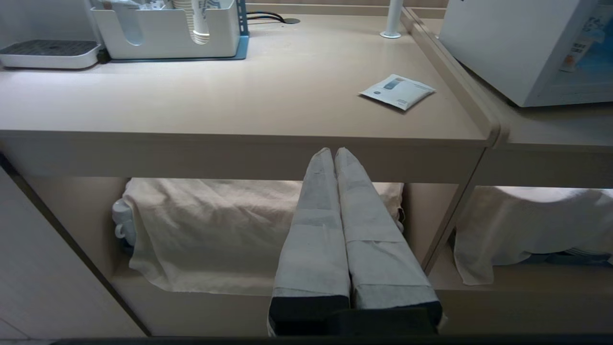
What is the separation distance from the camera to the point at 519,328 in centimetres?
97.3

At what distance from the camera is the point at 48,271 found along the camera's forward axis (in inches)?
30.09

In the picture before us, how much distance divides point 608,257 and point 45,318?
5.347ft

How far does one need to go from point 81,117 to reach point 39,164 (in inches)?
4.90

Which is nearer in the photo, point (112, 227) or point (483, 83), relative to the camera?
point (483, 83)

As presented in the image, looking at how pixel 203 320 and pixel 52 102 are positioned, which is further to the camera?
pixel 203 320

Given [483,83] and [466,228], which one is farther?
[466,228]

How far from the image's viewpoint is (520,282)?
84.6 centimetres

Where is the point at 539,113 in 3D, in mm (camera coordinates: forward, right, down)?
(550, 418, -111)

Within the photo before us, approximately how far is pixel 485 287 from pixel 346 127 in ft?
2.163

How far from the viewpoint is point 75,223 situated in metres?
0.702

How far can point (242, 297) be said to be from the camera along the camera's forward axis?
33.62 inches

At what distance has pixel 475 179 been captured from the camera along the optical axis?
554mm

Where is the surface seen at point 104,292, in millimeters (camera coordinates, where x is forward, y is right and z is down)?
(831, -536, 311)

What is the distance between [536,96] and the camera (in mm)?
523

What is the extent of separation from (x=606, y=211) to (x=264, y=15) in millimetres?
1045

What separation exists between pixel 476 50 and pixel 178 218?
792 millimetres

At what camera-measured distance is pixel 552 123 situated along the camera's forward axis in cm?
52.8

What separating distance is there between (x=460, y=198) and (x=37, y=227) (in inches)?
33.78

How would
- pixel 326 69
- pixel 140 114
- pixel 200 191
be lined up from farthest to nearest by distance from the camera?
pixel 200 191 → pixel 326 69 → pixel 140 114

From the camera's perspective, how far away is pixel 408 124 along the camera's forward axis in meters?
0.512

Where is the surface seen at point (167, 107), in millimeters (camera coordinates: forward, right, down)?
(543, -240, -119)

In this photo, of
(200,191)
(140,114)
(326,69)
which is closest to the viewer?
(140,114)
